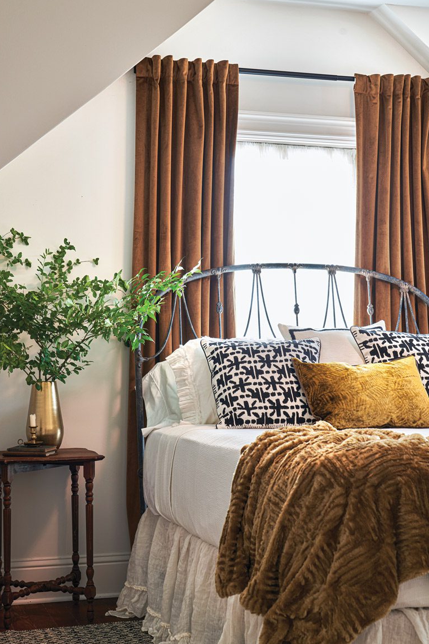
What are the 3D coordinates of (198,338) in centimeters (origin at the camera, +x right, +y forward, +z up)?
(-8, 326, -8)

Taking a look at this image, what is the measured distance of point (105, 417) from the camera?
3.23m

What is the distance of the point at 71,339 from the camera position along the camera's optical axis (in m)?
3.20

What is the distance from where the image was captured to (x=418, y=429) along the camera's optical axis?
2.57 metres

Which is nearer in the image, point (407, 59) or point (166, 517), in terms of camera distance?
point (166, 517)

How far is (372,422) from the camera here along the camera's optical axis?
2.54 m

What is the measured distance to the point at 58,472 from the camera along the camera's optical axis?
3.16m

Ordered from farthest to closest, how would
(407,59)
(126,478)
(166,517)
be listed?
(407,59) > (126,478) > (166,517)

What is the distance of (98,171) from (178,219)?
1.44 feet

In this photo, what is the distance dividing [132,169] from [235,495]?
1.97 metres

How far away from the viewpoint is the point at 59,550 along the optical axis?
312 cm

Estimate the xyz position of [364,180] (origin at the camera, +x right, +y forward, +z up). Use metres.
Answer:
(0.77, 3.58, 0.73)

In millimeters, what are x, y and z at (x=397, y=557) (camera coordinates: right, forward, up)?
(373, 1425, -481)

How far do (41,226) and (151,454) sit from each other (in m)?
1.17

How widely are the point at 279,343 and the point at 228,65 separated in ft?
4.83

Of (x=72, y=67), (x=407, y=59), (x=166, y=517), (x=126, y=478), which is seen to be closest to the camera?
(x=72, y=67)

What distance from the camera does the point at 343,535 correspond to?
1433 mm

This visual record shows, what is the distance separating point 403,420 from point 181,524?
35.3 inches

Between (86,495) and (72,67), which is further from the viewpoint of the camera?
(86,495)

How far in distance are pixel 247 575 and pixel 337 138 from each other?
256 centimetres

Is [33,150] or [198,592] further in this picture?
[33,150]

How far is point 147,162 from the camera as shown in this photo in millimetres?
3344

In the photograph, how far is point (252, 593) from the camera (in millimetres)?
1593
